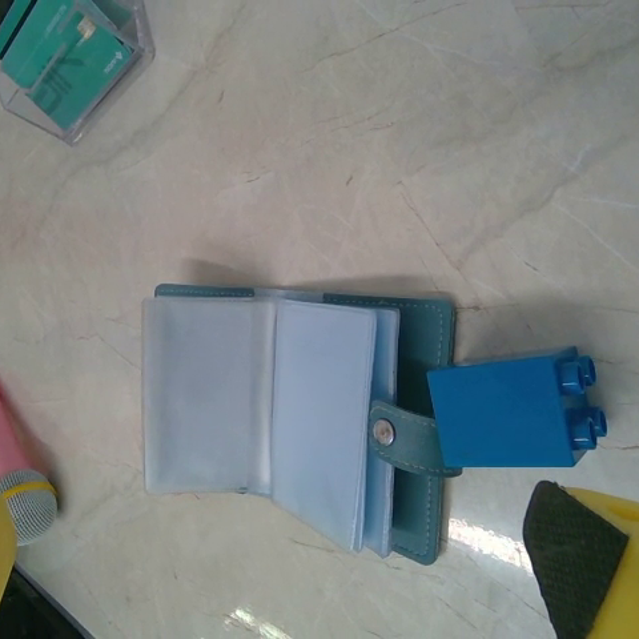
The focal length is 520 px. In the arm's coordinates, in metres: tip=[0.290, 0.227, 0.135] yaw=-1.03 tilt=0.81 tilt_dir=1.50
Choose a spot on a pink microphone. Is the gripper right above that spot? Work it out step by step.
Pink microphone: at (11, 466)
Going straight down, the gripper lands at: (467, 424)
Error right in the image ≈ -0.367 m
Error up in the image ≈ -0.088 m
Image right, in the arm's axes = (cos(yaw), sin(yaw)) = (cos(-1.03), sin(-1.03)) = (0.515, -0.857)
Image up, in the arm's axes = (-sin(yaw), cos(yaw)) = (0.857, 0.515)
Move = error right * image right + error up * image up = -0.367 * (0.515, -0.857) + (-0.088) * (0.857, 0.515) = (-0.264, 0.269) m
Target = tip + move = (0.290, 0.227) + (-0.264, 0.269) = (0.026, 0.496) m
Distance to move = sqrt((-0.264)^2 + 0.269^2) = 0.377 m
Lined up (within 0.02 m)? 0.377 >= 0.02, so no
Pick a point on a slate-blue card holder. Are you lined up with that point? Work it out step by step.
Slate-blue card holder: at (270, 413)
Going straight down, the gripper lands at: (467, 424)
Error right in the image ≈ -0.099 m
Error up in the image ≈ -0.012 m (measured parallel to the ground, though from here the point appears above the landing spot)
Image right, in the arm's axes = (cos(yaw), sin(yaw)) = (cos(-1.03), sin(-1.03)) = (0.515, -0.857)
Image up, in the arm's axes = (-sin(yaw), cos(yaw)) = (0.857, 0.515)
Move = error right * image right + error up * image up = -0.099 * (0.515, -0.857) + (-0.012) * (0.857, 0.515) = (-0.061, 0.079) m
Target = tip + move = (0.290, 0.227) + (-0.061, 0.079) = (0.229, 0.306) m
Distance to move = sqrt((-0.061)^2 + 0.079^2) = 0.100 m
Lined up (within 0.02 m)? 0.100 >= 0.02, so no
